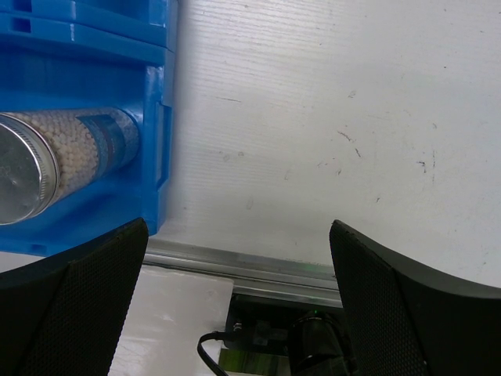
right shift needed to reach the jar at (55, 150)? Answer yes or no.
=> No.
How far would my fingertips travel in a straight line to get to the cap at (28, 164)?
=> 4.3 inches.
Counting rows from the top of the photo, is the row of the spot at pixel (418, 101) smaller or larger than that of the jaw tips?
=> Smaller.
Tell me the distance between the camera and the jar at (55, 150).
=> 6.5 inches.
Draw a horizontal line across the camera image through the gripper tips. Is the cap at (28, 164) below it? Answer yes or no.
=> No.
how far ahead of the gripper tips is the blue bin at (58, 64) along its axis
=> 7.2 inches.
